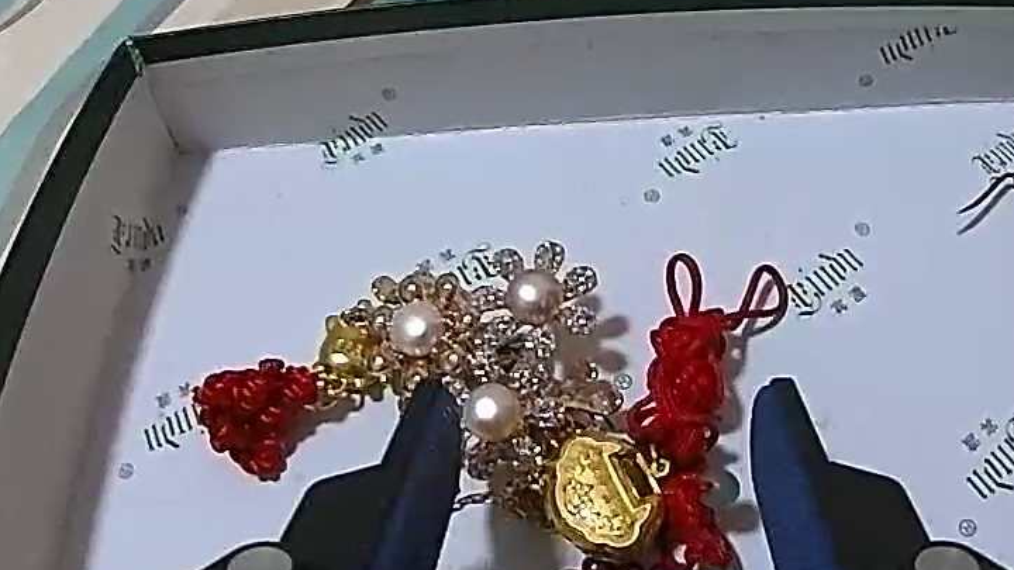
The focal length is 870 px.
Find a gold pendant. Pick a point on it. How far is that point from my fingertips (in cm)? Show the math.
Where the fingertips would meet: at (604, 414), depth: about 13.1 cm
Gold pendant: at (603, 483), depth: about 12.9 cm
Forward = object depth - fingertip depth = 12.9 - 13.1 = -0.2 cm
Right of the fingertips: about 0.0 cm
Down from the fingertips: about 1.1 cm
Total distance = sqrt(forward^2 + right^2 + down^2) = sqrt((-0.2)^2 + 0.0^2 + 1.1^2) = 1.1 cm
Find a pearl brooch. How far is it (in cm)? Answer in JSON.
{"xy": [489, 349], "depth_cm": 14.3}
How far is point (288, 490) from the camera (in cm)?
14.0
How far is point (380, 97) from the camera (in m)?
0.19
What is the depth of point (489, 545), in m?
0.13
